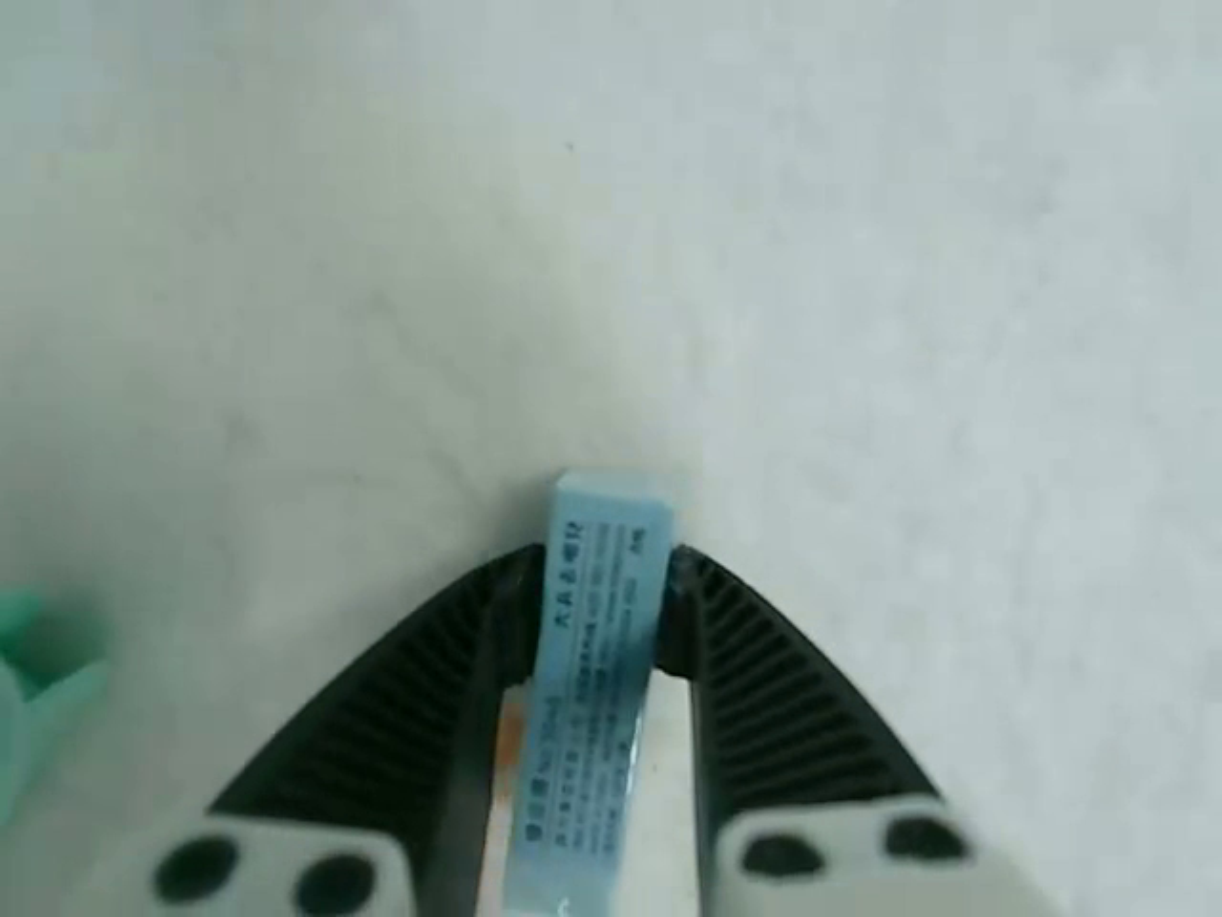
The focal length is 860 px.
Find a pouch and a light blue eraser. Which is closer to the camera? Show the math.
Pouch: pixel (29, 667), depth ≈ 15.0 cm
Light blue eraser: pixel (594, 660), depth ≈ 12.4 cm
Compare the depths: 12.4 < 15.0
Answer: light blue eraser
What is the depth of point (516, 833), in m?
0.129
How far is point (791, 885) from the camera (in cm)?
7.4
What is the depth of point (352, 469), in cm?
14.4
